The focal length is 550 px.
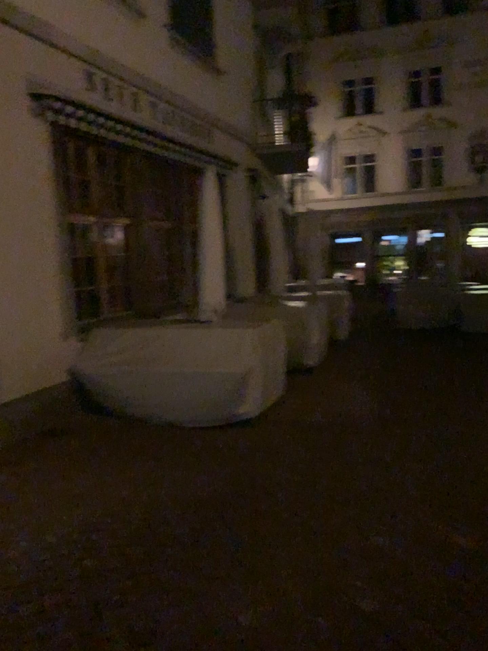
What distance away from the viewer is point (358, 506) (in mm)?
3480

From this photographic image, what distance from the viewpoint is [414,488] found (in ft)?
12.4

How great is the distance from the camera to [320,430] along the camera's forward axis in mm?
4922

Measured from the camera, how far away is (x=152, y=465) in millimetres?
4070

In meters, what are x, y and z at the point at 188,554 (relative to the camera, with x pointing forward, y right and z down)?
(2.87, -0.29, 1.24)

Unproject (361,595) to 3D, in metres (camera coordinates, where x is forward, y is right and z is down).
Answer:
(2.58, 0.56, 1.31)

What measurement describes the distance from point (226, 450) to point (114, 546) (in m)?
1.59

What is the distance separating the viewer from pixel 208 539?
9.92 feet

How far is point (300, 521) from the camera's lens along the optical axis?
3258mm

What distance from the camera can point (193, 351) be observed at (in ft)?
16.3

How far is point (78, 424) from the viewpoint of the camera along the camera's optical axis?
16.4 feet

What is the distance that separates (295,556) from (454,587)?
80 cm

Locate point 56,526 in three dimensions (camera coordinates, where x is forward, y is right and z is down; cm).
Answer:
(316, -108, 121)

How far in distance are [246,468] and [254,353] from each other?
111 cm

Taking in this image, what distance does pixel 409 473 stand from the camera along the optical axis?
401 centimetres

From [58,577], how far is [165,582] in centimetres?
53
